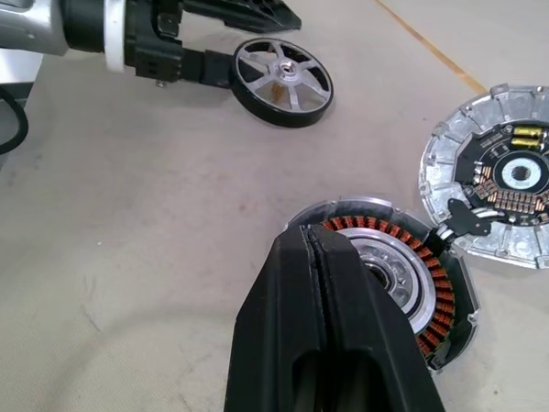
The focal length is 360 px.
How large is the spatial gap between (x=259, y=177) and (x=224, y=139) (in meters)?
0.04

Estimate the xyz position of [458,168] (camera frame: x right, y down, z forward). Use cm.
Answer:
(9.7, -2.0, 18.9)

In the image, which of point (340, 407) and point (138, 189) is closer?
point (340, 407)

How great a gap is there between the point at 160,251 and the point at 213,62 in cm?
16.2

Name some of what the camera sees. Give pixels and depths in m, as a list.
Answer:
- spoked rotor [284,82]: 0.280 m
- motor housing [417,276]: 0.170 m

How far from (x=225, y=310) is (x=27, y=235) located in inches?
4.58

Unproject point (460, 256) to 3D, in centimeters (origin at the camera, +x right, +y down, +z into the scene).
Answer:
(9.0, 2.4, 17.4)

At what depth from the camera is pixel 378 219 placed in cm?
19.6

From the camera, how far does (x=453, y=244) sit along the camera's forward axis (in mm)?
179

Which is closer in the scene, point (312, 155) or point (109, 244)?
point (109, 244)

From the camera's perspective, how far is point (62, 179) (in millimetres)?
221

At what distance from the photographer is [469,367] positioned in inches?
6.52

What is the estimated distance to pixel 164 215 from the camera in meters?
0.21

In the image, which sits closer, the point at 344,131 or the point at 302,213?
the point at 302,213

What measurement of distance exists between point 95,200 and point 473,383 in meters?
0.22

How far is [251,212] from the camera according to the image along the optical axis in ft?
0.70

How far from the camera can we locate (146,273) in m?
0.18

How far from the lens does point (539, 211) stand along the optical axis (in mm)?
169
